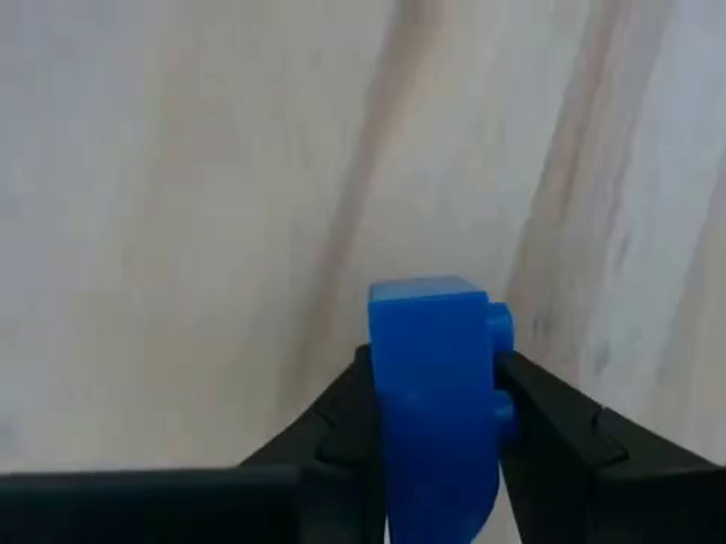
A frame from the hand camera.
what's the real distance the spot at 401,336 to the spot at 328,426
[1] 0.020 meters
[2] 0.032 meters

1

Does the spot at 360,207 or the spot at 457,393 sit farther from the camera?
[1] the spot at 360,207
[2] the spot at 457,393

1

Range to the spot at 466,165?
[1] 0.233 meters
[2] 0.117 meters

2

